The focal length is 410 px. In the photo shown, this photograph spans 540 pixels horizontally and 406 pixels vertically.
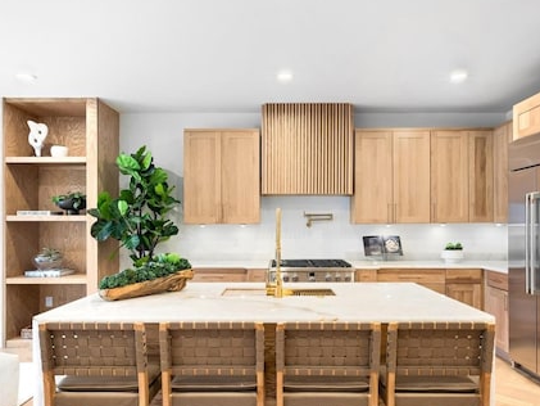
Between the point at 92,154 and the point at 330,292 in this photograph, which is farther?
the point at 92,154

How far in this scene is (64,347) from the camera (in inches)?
69.8

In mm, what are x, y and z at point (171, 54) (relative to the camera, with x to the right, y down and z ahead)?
(-781, -1169, 3332)

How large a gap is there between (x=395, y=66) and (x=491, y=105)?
6.07 feet

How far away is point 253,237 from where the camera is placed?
16.3 feet

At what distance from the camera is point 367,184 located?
4642mm

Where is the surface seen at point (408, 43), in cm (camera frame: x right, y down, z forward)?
(102, -117, 307)

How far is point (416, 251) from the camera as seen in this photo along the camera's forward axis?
4943 millimetres

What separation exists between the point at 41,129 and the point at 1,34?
184 centimetres

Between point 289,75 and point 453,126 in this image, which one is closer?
point 289,75

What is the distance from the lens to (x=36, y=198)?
16.4ft

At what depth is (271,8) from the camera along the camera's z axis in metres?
2.60

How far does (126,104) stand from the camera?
472cm

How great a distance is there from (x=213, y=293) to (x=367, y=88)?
2.69 m

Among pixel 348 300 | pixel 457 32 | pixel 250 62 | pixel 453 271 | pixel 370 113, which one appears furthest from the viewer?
pixel 370 113

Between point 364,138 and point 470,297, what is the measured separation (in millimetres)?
2049

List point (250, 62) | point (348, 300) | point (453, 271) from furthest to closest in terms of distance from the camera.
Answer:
1. point (453, 271)
2. point (250, 62)
3. point (348, 300)

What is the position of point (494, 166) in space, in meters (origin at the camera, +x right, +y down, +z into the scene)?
(2.50, -0.40, 4.56)

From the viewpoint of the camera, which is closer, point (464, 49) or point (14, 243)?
point (464, 49)

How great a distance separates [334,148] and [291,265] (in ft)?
4.58

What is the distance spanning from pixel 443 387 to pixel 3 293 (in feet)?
14.5

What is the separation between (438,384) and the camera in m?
1.77

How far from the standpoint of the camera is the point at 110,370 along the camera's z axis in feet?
5.79
